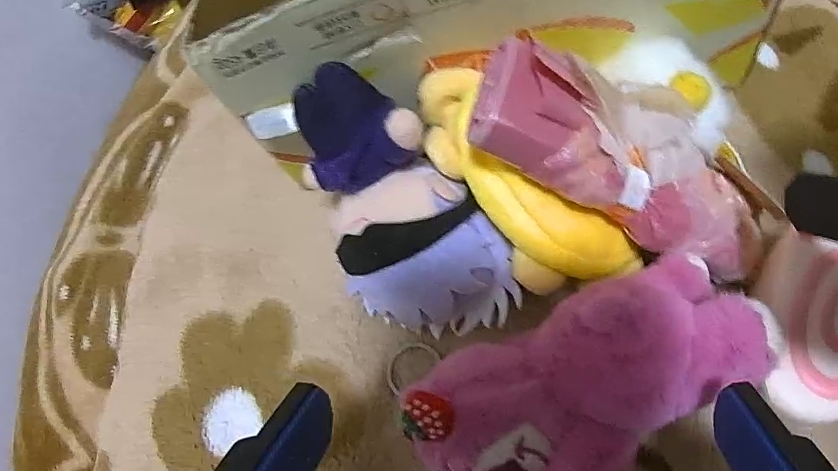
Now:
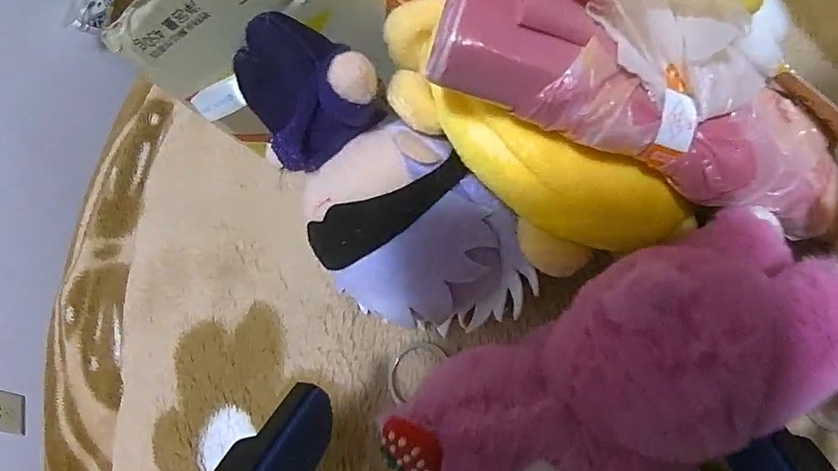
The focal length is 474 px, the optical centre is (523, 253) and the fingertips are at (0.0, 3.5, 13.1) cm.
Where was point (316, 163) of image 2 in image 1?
[357, 188]
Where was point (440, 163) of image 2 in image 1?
[460, 202]
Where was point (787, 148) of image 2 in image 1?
[716, 212]
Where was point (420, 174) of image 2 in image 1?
[445, 208]
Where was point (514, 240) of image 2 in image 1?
[507, 265]
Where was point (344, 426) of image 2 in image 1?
[345, 419]
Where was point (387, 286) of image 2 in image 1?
[403, 291]
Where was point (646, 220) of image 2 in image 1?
[607, 258]
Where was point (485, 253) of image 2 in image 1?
[484, 273]
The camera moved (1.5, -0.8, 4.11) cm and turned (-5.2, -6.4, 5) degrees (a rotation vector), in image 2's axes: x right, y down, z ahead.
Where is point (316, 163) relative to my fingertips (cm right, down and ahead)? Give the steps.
Same point in image 1: (357, 188)
Lens distortion: large, but it has little effect on this depth
Without the rotation = (357, 188) rotated by (5.2, 6.4, -5) degrees = (406, 159)
Disparity in x = 406 - 316 = 90 px
Pixels from centre = 406 - 523 = -117 px
Depth = (focal length × move right - pixels from centre × move ahead) / disparity = (474 × 1.5 - (-117) × 4.11) / 90 = (711 - (-480.87)) / 90 = 1191.87 / 90 = 13.2 cm
Right of the camera ≈ -6.3 cm
Down from the camera ≈ -2.7 cm
From the fingertips = (right, down, depth) - fingertips = (-6.3, -2.7, 13.2) - (0.0, 3.5, 13.1) = (-6.3, -6.2, 0.1) cm
Between the fingers? no
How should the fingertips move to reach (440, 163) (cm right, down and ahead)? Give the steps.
Same point in image 1: (460, 202)
Lens distortion: small
Without the rotation = (460, 202) rotated by (5.2, 6.4, -5) degrees = (507, 162)
Disparity in x = 507 - 440 = 67 px
Pixels from centre = 507 - 523 = -16 px
Depth = (focal length × move right - pixels from centre × move ahead) / disparity = (474 × 1.5 - (-16) × 4.11) / 67 = (711 - (-65.76)) / 67 = 776.76 / 67 = 11.6 cm
Right of the camera = (x - centre x) × depth / focal length = (440 - 523) × 11.6 / 474 = -2.0 cm
Down from the camera = (y - centre y) × depth / focal length = (163 - 253) × 11.6 / 474 = -2.2 cm
From the fingertips = (right, down, depth) - fingertips = (-2.0, -2.2, 11.6) - (0.0, 3.5, 13.1) = (-2.0, -5.7, -1.5) cm
Between the fingers? no
